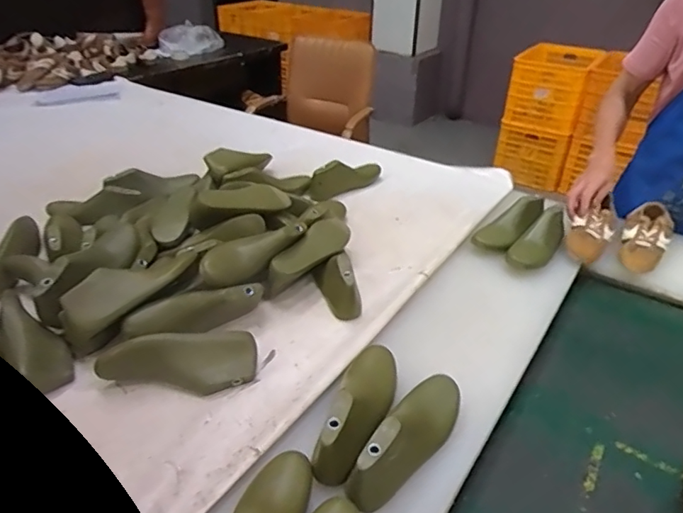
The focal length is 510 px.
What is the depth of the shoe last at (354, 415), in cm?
71.9
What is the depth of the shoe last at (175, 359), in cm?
78.3
